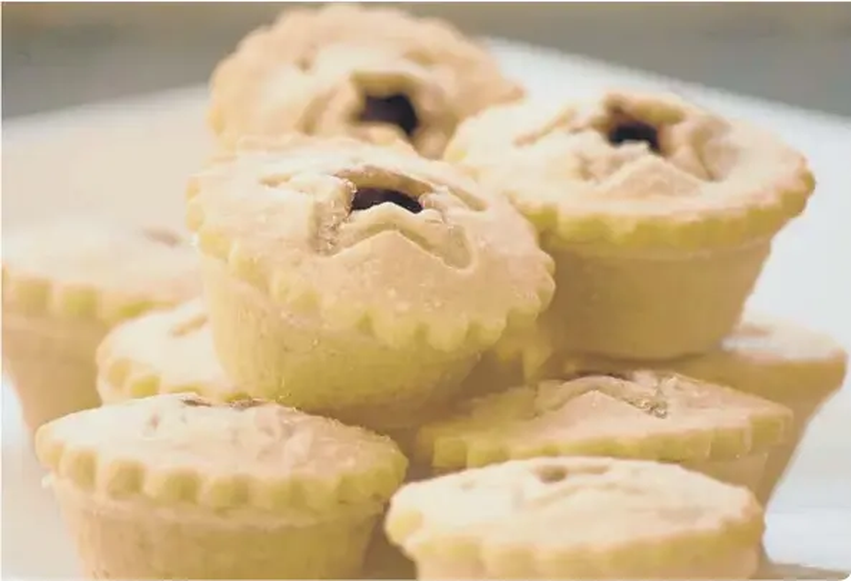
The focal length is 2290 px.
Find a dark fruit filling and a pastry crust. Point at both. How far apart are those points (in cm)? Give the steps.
Dark fruit filling: pixel (383, 198), depth ~ 42.3 cm
Pastry crust: pixel (577, 521), depth ~ 35.0 cm
Gap in the image plane ~ 6.1 cm
Depth gap = 42.3 - 35.0 = 7.3 cm
Straight-line distance = sqrt(gap in the image plane**2 + depth gap**2) = sqrt(6.1**2 + 7.3**2) = 9.5 cm
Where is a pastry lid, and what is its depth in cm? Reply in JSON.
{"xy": [606, 422], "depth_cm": 40.3}
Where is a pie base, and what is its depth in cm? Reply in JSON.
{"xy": [325, 359], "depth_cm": 40.5}
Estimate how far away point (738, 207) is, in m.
0.443
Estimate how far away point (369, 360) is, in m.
0.405
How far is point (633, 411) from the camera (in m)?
0.409
